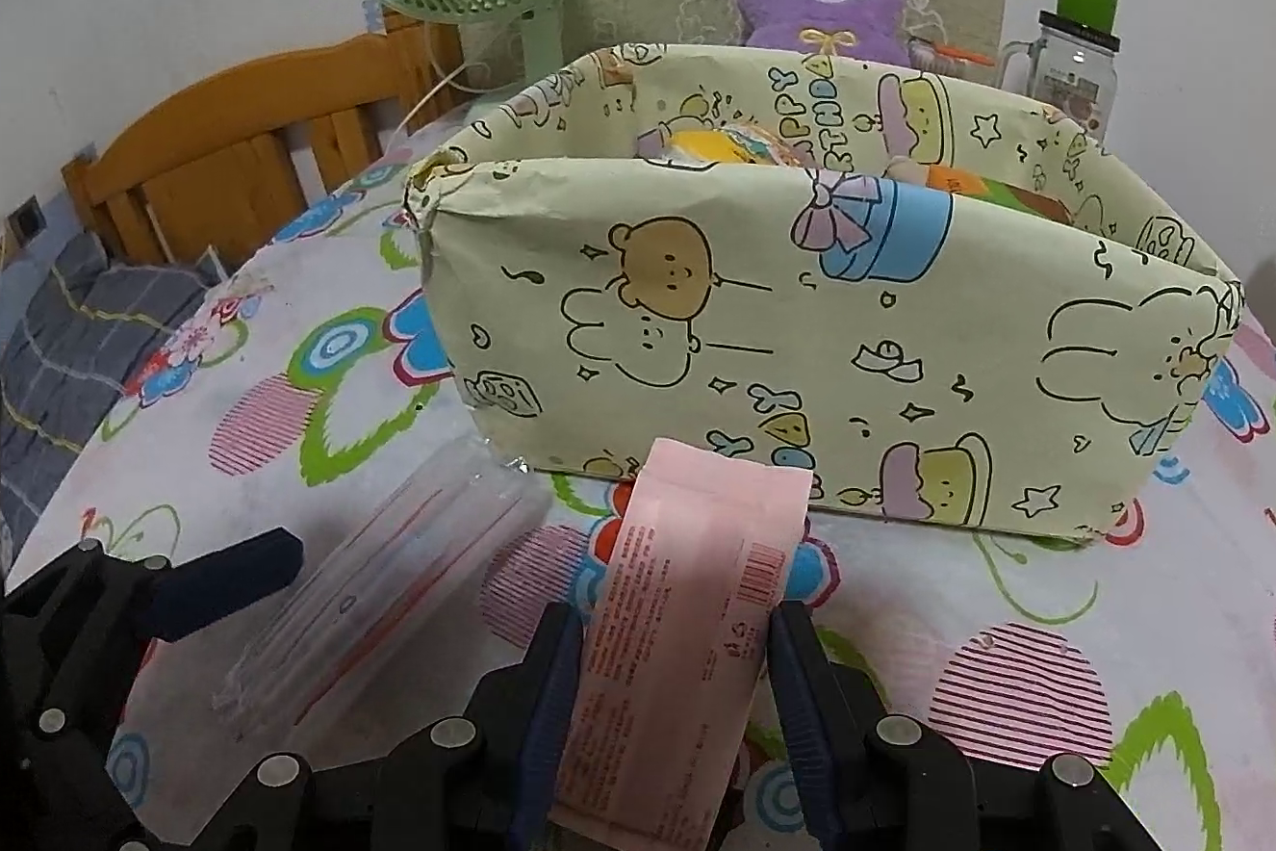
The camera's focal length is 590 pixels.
The pink packet at (713, 529) and the pale yellow fabric box at (958, 360) sit about six centimetres from each other.
In reality, the pink packet at (713, 529) is four centimetres wide.
In this image, the depth of the pink packet at (713, 529) is roughly thirteen centimetres.
